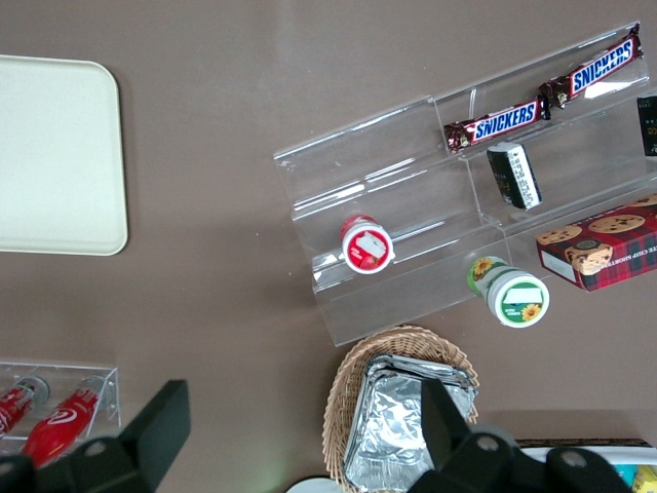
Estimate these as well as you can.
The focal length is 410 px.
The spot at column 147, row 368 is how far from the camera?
638 millimeters.
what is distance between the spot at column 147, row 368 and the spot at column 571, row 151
702 millimeters.
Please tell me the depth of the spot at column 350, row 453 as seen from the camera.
577 millimeters.
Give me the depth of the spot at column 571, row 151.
568 millimeters.
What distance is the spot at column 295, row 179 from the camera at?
568 millimeters.
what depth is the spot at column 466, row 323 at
631 millimeters.
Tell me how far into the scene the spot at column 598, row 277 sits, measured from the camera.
381 millimeters.
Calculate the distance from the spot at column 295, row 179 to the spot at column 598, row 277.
374 millimeters.
